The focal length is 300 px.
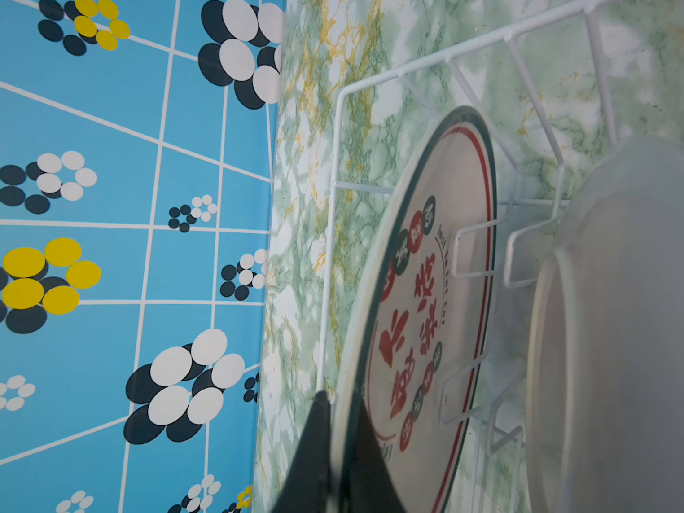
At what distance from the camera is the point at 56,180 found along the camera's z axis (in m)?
0.341

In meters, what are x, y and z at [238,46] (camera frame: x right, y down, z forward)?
(-0.162, -0.306, 0.442)

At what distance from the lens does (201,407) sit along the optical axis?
506mm

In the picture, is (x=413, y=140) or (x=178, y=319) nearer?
(x=413, y=140)

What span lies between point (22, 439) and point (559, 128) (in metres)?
0.617

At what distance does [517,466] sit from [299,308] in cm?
28.0

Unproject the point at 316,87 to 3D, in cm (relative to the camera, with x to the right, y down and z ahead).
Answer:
(-3.4, -21.1, 38.5)

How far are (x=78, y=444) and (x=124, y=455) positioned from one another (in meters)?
0.063

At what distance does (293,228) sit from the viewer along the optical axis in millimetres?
431

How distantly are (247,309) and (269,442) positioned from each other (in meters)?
0.196

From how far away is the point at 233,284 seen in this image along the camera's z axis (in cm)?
50.5

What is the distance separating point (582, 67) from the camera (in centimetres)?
18.6

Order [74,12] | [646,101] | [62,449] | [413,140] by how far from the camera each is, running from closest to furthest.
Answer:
1. [646,101]
2. [413,140]
3. [74,12]
4. [62,449]

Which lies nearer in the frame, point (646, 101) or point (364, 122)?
point (646, 101)

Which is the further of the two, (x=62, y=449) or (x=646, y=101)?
(x=62, y=449)

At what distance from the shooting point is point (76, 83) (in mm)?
336

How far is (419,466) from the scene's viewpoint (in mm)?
170

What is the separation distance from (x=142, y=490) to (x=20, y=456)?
164 mm

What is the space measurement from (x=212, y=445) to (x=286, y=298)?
28.7 cm

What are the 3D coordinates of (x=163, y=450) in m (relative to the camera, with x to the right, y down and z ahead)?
(-0.274, 0.275, 0.477)

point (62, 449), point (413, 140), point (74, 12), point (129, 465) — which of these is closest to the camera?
point (413, 140)

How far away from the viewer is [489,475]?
0.244 metres

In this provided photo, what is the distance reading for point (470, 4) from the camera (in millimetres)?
233
